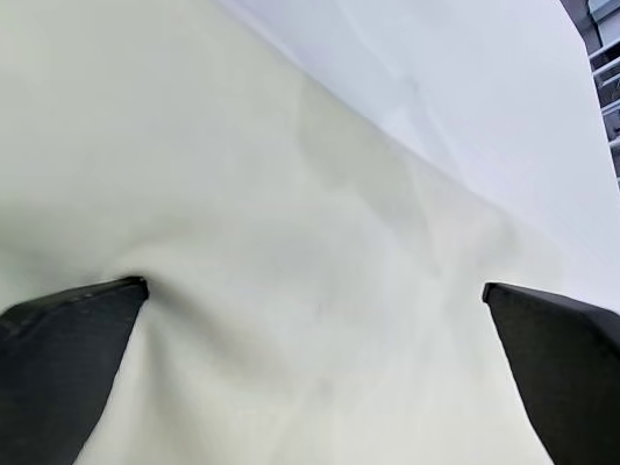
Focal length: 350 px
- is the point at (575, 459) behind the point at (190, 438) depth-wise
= no
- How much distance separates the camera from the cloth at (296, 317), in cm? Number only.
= 11.4
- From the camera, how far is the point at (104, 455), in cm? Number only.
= 7.8
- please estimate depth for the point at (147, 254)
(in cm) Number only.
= 9.6
